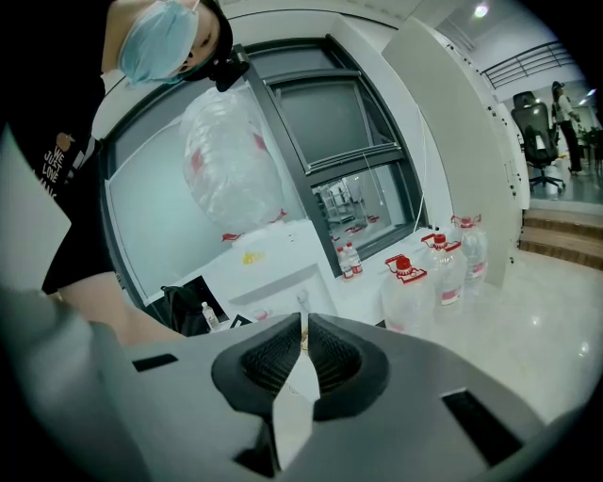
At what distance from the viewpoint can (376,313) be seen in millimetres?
573

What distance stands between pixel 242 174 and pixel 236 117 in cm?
19.5

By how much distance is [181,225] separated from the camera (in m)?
0.881

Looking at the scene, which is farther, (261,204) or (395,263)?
(395,263)

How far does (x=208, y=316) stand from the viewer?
34.61 inches

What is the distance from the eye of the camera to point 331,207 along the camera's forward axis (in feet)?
4.423

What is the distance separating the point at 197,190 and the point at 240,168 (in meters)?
0.131

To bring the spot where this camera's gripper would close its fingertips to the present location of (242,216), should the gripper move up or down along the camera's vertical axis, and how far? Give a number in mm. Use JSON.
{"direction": "up", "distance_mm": 115}

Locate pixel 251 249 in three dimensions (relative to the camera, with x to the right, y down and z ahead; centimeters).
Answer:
(-11.5, 1.7, 30.9)

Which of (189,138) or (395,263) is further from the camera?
(395,263)

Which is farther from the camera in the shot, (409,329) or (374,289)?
(374,289)

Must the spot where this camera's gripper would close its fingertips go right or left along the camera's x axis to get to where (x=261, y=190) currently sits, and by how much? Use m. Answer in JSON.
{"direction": "left", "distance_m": 0.089}

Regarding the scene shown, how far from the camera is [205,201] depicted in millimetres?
305

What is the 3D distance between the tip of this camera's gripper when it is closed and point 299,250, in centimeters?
22.1

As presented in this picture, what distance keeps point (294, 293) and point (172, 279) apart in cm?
121.1

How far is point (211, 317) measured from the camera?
896 millimetres

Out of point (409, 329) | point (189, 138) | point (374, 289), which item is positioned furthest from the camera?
point (374, 289)

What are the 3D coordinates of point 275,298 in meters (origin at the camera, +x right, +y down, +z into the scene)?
(-0.072, 0.157, 0.368)

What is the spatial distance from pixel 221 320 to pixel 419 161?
81.21 inches

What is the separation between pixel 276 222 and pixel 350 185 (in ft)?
4.098

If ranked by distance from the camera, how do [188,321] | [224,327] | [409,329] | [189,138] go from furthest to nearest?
[224,327] > [188,321] > [409,329] > [189,138]

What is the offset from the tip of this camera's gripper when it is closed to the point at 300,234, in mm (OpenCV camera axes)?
(3, -68, 215)

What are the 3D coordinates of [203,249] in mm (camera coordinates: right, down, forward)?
(-729, 55, 935)

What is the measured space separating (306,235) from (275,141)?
859 mm

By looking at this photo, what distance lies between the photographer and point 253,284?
32.1 cm

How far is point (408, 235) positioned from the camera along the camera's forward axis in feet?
3.462

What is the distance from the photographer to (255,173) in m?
0.312
